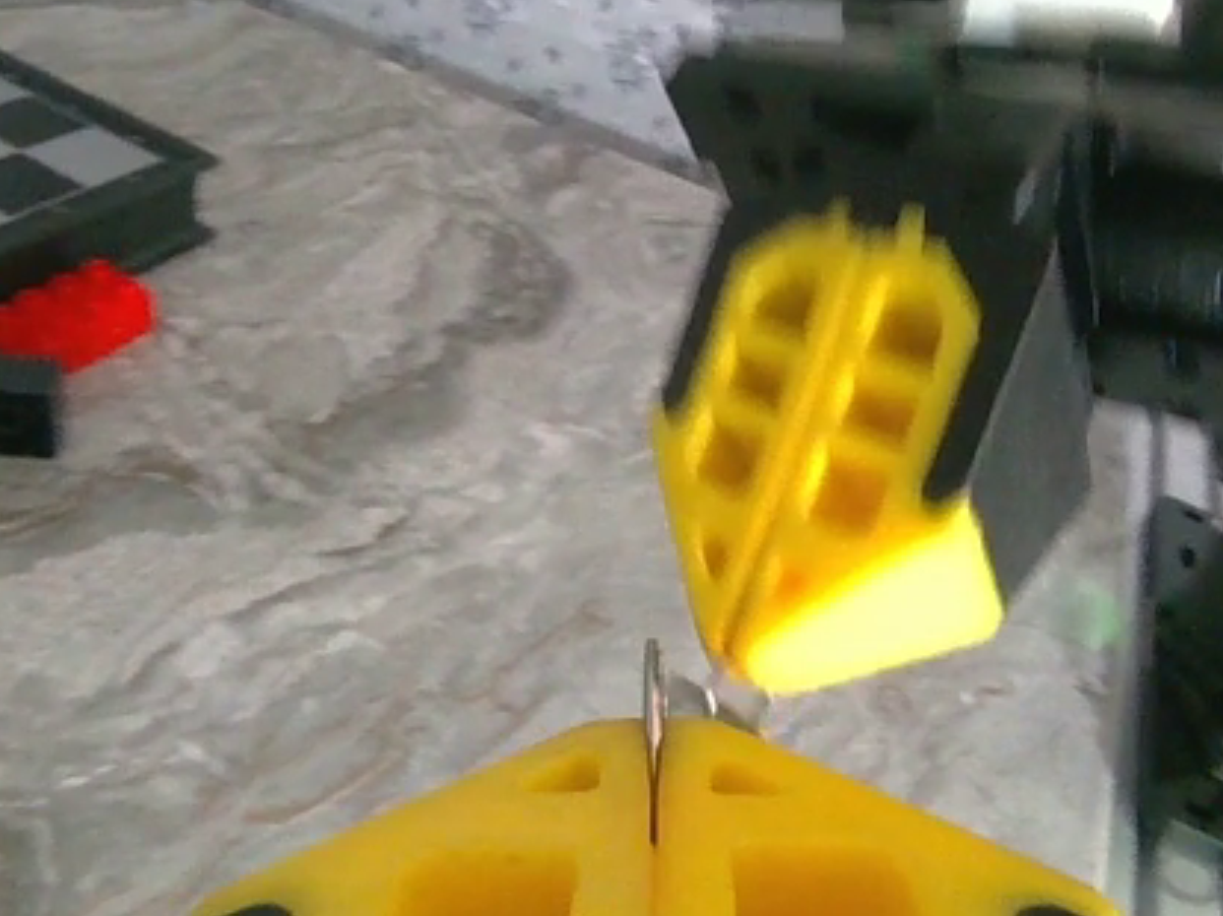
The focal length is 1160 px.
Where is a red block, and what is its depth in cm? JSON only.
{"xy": [90, 311], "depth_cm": 45.3}
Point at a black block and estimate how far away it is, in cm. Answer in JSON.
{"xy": [10, 397], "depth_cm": 39.6}
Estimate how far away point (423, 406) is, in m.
0.488
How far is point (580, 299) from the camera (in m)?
0.586
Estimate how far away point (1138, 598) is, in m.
0.497
